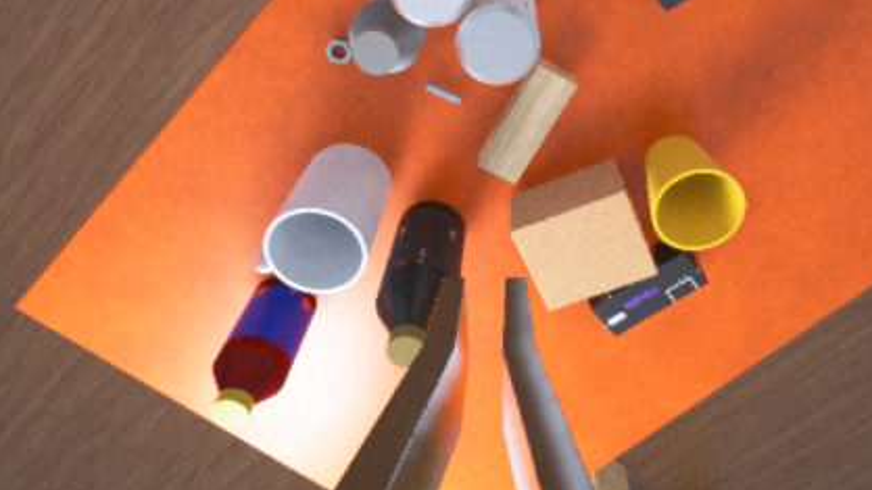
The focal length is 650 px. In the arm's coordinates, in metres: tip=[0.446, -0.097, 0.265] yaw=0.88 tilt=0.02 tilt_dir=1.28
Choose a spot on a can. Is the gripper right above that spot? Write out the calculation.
Can: pixel (499, 30)
Spot straight below the gripper: (502, 25)
Gap right in the picture ≈ -0.002 m
Gap up in the picture ≈ -0.003 m
Picture right, in the arm's axes = (cos(yaw), sin(yaw)) = (cos(0.88), sin(0.88)) = (0.637, 0.771)
Picture up, in the arm's axes = (-sin(yaw), cos(yaw)) = (-0.771, 0.637)
Move = gap right · picture right + gap up · picture up = -0.002 · (0.637, 0.771) + (-0.003) · (-0.771, 0.637) = (0.001, -0.003) m
Target = tip + move = (0.446, -0.097) + (0.001, -0.003) = (0.447, -0.100) m
Distance to move = √(0.001² + (-0.003)²) = 0.003 m
Lined up (within 0.02 m)? 0.003 < 0.02, so yes
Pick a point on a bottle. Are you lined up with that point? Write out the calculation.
Bottle: pixel (384, 36)
Spot straight below the gripper: (502, 25)
Gap right in the picture ≈ -0.077 m
Gap up in the picture ≈ -0.010 m
Picture right, in the arm's axes = (cos(yaw), sin(yaw)) = (cos(0.88), sin(0.88)) = (0.637, 0.771)
Picture up, in the arm's axes = (-sin(yaw), cos(yaw)) = (-0.771, 0.637)
Move = gap right · picture right + gap up · picture up = -0.077 · (0.637, 0.771) + (-0.010) · (-0.771, 0.637) = (-0.041, -0.066) m
Target = tip + move = (0.446, -0.097) + (-0.041, -0.066) = (0.405, -0.163) m
Distance to move = √((-0.041)² + (-0.066)²) = 0.078 m
Lined up (within 0.02 m)? 0.078 ≥ 0.02, so no
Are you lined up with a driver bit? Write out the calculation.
Driver bit: pixel (443, 92)
Spot straight below the gripper: (502, 25)
Gap right in the picture ≈ -0.054 m
Gap up in the picture ≈ -0.089 m
Picture right, in the arm's axes = (cos(yaw), sin(yaw)) = (cos(0.88), sin(0.88)) = (0.637, 0.771)
Picture up, in the arm's axes = (-sin(yaw), cos(yaw)) = (-0.771, 0.637)
Move = gap right · picture right + gap up · picture up = -0.054 · (0.637, 0.771) + (-0.089) · (-0.771, 0.637) = (0.034, -0.098) m
Target = tip + move = (0.446, -0.097) + (0.034, -0.098) = (0.480, -0.195) m
Distance to move = √(0.034² + (-0.098)²) = 0.104 m
Lined up (within 0.02 m)? 0.104 ≥ 0.02, so no
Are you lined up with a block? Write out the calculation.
Block: pixel (526, 119)
Spot straight below the gripper: (502, 25)
Gap right in the picture ≈ 0.016 m
Gap up in the picture ≈ -0.107 m
Picture right, in the arm's axes = (cos(yaw), sin(yaw)) = (cos(0.88), sin(0.88)) = (0.637, 0.771)
Picture up, in the arm's axes = (-sin(yaw), cos(yaw)) = (-0.771, 0.637)
Move = gap right · picture right + gap up · picture up = 0.016 · (0.637, 0.771) + (-0.107) · (-0.771, 0.637) = (0.093, -0.056) m
Target = tip + move = (0.446, -0.097) + (0.093, -0.056) = (0.539, -0.153) m
Distance to move = √(0.093² + (-0.056)²) = 0.109 m
Lined up (within 0.02 m)? 0.109 ≥ 0.02, so no
